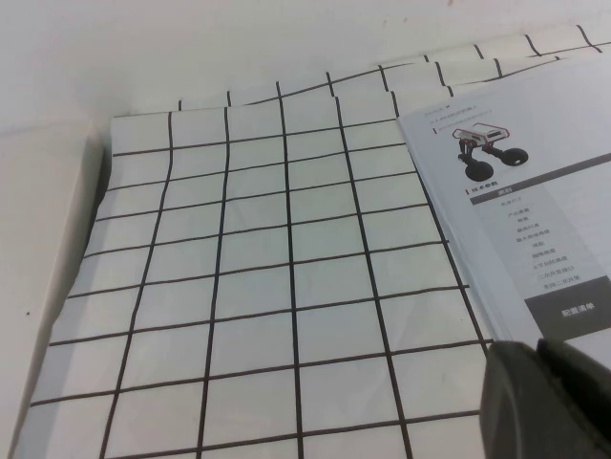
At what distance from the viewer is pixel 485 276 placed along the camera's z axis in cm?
34.1

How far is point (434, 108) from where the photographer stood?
0.495 meters

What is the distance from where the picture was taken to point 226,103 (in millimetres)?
581

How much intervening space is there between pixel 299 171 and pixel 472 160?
0.133 metres

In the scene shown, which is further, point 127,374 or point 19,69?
point 19,69

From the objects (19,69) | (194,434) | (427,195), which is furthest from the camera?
(19,69)

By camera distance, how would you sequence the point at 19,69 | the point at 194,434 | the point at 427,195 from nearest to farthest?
the point at 194,434, the point at 427,195, the point at 19,69

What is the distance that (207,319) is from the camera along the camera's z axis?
358 millimetres

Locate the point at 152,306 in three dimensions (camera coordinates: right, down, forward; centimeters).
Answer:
(-9.7, 4.5, 37.6)

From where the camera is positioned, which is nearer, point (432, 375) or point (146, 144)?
point (432, 375)

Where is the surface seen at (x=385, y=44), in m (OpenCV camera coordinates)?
(0.084, -0.193, 0.580)

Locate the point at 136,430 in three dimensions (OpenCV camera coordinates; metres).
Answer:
(-0.087, 0.102, 0.307)

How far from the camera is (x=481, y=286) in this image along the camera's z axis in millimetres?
338

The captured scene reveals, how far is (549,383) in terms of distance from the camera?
3.58 inches

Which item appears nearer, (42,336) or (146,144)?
(42,336)

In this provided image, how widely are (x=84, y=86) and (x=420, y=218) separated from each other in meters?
0.384

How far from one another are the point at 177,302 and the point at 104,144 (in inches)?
11.44

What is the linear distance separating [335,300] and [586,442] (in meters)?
0.276

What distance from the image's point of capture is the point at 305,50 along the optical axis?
578 mm

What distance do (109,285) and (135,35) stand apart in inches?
10.85

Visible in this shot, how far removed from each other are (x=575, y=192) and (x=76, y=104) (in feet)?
1.574

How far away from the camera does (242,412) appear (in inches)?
11.94

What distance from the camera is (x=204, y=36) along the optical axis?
562mm
